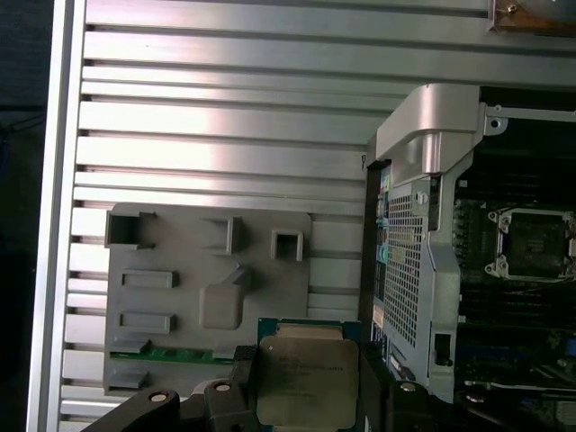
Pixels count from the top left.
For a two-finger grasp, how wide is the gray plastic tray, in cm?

21.7 cm

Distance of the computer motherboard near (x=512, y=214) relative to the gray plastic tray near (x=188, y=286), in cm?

35.1 cm

